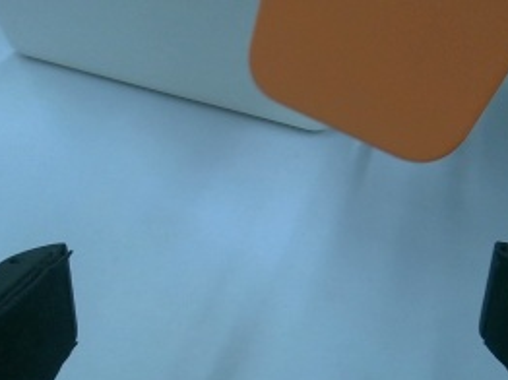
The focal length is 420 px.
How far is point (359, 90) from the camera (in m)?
0.13
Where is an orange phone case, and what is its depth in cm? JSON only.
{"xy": [390, 66], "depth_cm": 12.0}
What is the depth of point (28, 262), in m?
0.08
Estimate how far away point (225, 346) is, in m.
0.20
